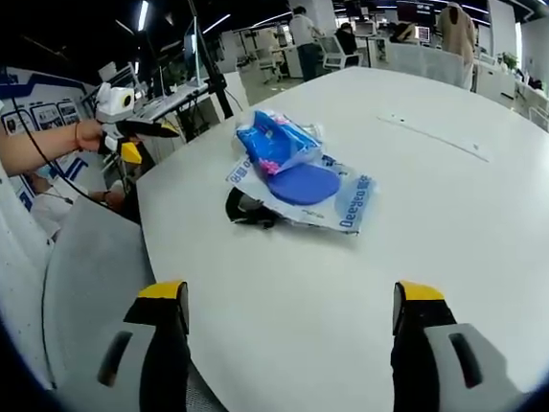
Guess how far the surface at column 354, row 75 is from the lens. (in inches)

29.2 inches

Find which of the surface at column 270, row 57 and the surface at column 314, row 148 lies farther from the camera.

the surface at column 270, row 57

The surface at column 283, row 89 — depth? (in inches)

133.2 inches

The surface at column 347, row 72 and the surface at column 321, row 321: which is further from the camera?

the surface at column 347, row 72

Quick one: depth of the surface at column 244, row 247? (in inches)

10.8 inches

